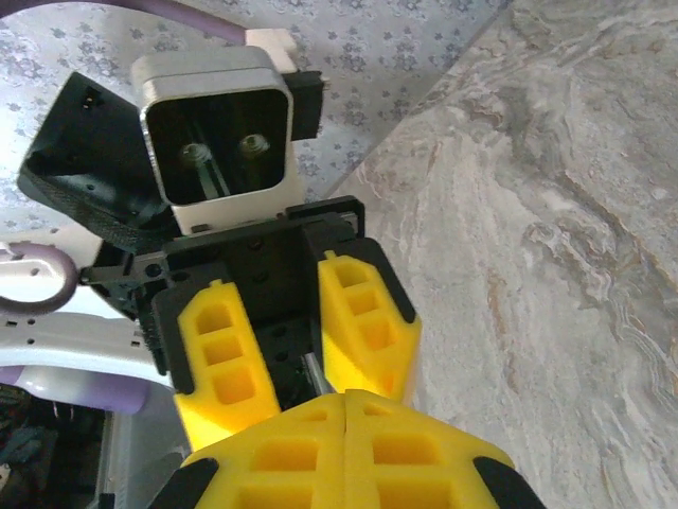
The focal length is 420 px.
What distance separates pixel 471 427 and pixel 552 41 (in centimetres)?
45.2

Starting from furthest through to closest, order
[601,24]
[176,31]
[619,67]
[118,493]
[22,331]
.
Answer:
[118,493], [176,31], [601,24], [619,67], [22,331]

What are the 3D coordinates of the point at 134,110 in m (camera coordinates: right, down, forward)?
(-0.104, -0.072, 0.206)

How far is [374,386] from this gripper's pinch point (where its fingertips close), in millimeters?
30

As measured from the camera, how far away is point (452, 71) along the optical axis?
0.600 meters

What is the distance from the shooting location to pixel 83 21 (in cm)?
49.9

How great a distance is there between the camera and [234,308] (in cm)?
13.4

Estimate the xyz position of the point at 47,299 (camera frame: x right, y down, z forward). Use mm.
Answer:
(-201, 30, 280)

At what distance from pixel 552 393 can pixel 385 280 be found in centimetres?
26.5

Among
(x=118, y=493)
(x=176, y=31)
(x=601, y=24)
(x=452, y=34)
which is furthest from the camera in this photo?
(x=118, y=493)

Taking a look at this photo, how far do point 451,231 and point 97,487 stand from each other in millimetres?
820

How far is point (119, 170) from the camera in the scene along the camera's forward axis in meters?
0.194

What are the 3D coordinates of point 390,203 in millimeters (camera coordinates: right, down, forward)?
(69, -72, 572)

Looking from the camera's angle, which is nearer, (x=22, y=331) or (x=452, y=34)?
(x=22, y=331)

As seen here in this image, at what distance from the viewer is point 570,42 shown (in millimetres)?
475

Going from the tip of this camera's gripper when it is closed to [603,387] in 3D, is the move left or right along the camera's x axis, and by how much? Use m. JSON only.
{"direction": "right", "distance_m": 0.200}

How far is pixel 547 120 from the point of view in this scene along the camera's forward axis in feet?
1.483

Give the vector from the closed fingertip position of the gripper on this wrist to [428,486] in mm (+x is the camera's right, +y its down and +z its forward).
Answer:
(12, -2, -35)

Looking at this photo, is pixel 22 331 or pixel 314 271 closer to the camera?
pixel 314 271

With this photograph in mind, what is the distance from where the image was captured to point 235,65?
0.120 meters

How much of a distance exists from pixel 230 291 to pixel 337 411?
7.2 centimetres

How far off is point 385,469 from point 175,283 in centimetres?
10.8

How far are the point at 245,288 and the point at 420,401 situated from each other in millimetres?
304

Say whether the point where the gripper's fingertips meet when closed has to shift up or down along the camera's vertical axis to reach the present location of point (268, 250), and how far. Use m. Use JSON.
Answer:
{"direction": "up", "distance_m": 0.037}

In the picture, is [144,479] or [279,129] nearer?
[279,129]

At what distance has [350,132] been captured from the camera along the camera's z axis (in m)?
0.698

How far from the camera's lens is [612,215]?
0.361 meters
